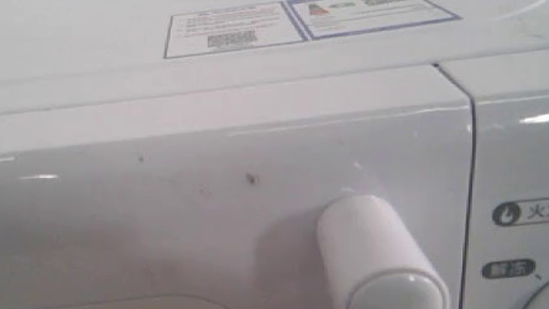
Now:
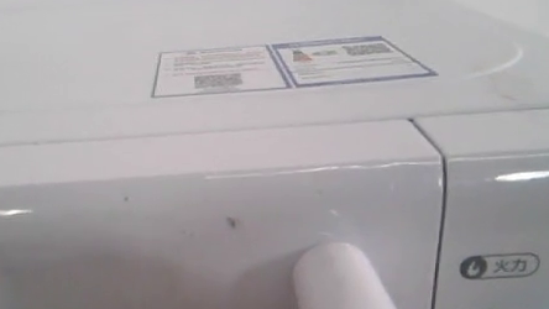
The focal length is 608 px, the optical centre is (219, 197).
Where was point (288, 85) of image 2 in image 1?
[304, 39]
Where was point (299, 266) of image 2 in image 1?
[323, 221]
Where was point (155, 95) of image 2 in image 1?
[167, 56]
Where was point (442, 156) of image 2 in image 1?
[470, 99]
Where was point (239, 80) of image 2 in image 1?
[253, 37]
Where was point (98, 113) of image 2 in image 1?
[109, 77]
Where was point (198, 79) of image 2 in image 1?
[211, 38]
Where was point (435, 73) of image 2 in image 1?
[460, 17]
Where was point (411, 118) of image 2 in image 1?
[435, 63]
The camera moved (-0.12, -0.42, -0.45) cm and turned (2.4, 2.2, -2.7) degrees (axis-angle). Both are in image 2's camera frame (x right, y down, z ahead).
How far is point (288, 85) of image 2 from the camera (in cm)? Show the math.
Same point in image 1: (304, 39)
Lens distortion: small
With the camera's turn undone = (304, 39) rotated by (-2.4, -2.2, 2.7) degrees = (286, 70)
Disparity in y = 70 − 85 = -15 px
Pixels from centre = 70 − 197 = -127 px
Depth = (focal length × move down − pixels from centre × move ahead) ÷ disparity = (608 × (-0.42) − (-127) × (-0.45)) ÷ (-15) = (-255.36 − 57.15) ÷ (-15) = -312.51 ÷ (-15) = 20.8 cm
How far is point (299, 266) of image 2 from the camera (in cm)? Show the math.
Same point in image 1: (323, 221)
Lens distortion: small
With the camera's turn undone = (323, 221) rotated by (-2.4, -2.2, 2.7) degrees = (298, 251)
Disparity in y = 251 − 266 = -15 px
Pixels from centre = 251 − 197 = 54 px
Depth = (focal length × move down − pixels from centre × move ahead) ÷ disparity = (608 × (-0.42) − 54 × (-0.45)) ÷ (-15) = (-255.36 − (-24.3)) ÷ (-15) = -231.06 ÷ (-15) = 15.4 cm
